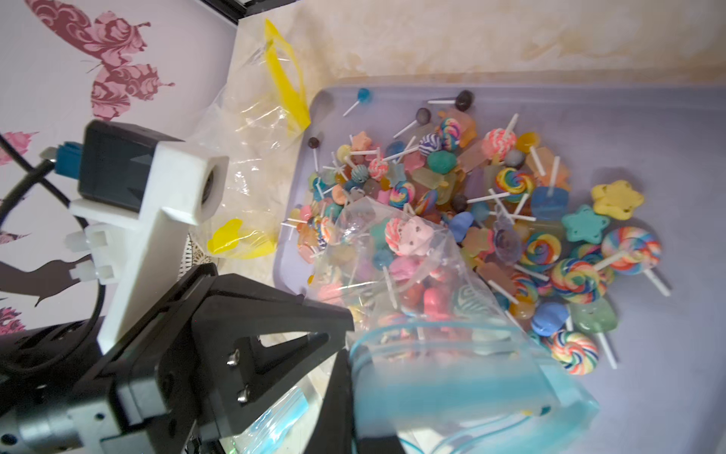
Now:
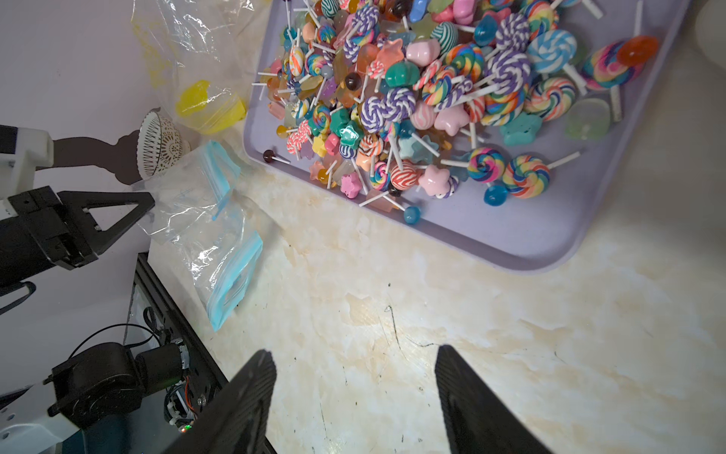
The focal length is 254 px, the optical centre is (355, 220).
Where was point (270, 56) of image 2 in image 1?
[299, 195]
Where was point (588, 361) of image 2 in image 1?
out of view
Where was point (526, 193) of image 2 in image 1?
out of view
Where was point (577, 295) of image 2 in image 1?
out of view
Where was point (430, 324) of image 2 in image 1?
out of view
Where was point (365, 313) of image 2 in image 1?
out of view
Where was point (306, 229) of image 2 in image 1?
hidden
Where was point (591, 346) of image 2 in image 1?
out of view
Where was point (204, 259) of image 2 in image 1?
hidden
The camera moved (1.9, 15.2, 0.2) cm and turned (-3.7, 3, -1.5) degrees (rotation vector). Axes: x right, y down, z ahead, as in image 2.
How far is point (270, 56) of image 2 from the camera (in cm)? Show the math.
In image 1: (299, 195)
Lens distortion: small, but non-square pixels can throw off triangulation
Estimated depth ≈ 35.1 cm
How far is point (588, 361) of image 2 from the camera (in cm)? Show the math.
In image 1: out of view, so can't triangulate
Estimated depth ≈ 16.0 cm
